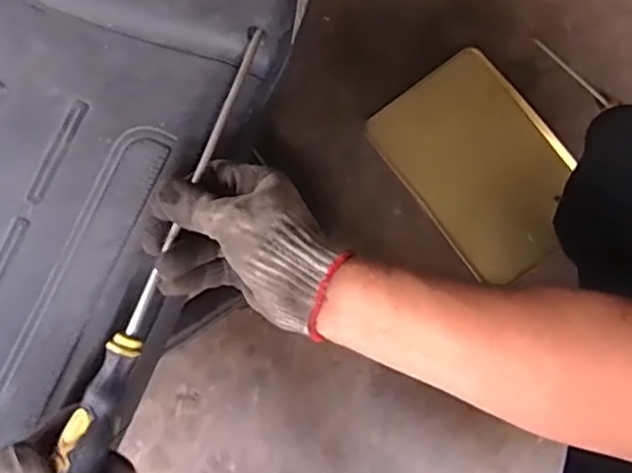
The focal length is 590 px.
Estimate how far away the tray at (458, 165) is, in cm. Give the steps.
Edges: (417, 82), (551, 252)
True span ≈ 30.4 cm
Span in the image = √((551 - 417)² + (252 - 82)²) = 216 px
Depth = focal length × true span / span in the image = 590 × 30.4 / 216 = 83.0 cm
